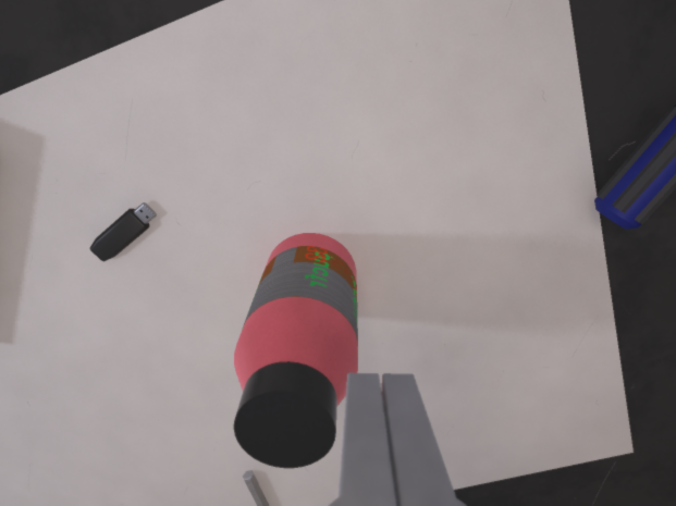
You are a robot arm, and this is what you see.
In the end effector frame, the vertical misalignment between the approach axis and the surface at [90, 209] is 5 mm up.
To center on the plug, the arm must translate left.
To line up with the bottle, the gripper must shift left.
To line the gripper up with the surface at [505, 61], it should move 57 mm to the right and 69 mm up.
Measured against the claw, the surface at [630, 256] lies right.
